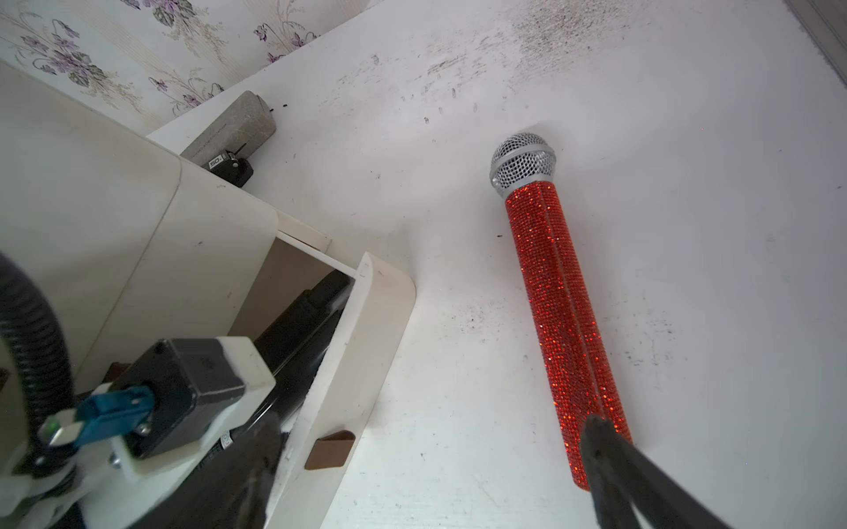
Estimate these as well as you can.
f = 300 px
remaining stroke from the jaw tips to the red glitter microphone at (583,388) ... 6.8 centimetres.
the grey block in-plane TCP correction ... Left by 24.6 centimetres; up by 6.4 centimetres.
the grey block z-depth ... 39.7 centimetres.
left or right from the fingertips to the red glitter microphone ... Right.
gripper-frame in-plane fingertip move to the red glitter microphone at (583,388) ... Right by 9.5 centimetres; down by 5.7 centimetres.
